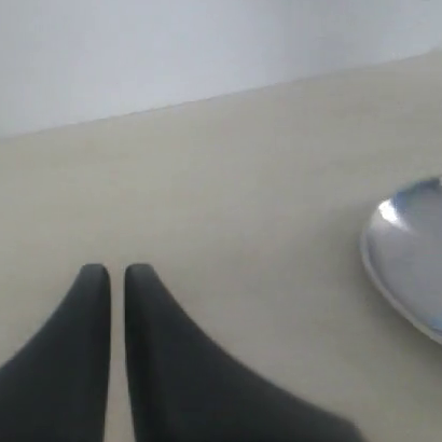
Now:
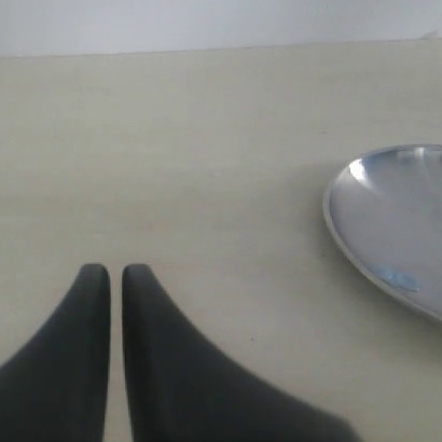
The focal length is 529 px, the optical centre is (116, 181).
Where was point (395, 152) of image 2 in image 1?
[425, 185]
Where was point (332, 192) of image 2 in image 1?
[369, 235]
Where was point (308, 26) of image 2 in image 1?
[314, 62]
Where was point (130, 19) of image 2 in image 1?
[135, 81]
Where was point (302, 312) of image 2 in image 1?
[357, 377]
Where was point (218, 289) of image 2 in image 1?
[264, 361]
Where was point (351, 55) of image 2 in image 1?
[363, 84]
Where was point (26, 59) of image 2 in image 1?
[39, 134]
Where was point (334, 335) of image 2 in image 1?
[396, 401]
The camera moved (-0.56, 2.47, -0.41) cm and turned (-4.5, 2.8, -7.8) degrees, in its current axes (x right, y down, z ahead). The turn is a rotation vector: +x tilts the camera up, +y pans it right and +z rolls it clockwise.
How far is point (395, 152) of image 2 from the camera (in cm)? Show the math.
In image 1: (425, 185)
Lens distortion: small
Corrected for the turn = (425, 185) rotated by (4.5, -2.8, 7.8) degrees = (391, 183)
Shift in y = 183 - 152 = 31 px
Pixels from centre = 183 - 181 = 2 px
Depth = (focal length × move down - pixels from centre × move ahead) / shift = (529 × 2.47 - 2 × (-0.41)) / 31 = (1306.63 - (-0.82)) / 31 = 1307.45 / 31 = 42.2 cm
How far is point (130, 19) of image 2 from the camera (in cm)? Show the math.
In image 1: (135, 81)
Lens distortion: small
Corrected for the turn = (135, 81) rotated by (4.5, -2.8, 7.8) degrees = (126, 39)
Shift in y = 39 - 19 = 20 px
Pixels from centre = 39 - 181 = -142 px
Depth = (focal length × move down - pixels from centre × move ahead) / shift = (529 × 2.47 - (-142) × (-0.41)) / 20 = (1306.63 - 58.22) / 20 = 1248.41 / 20 = 62.4 cm
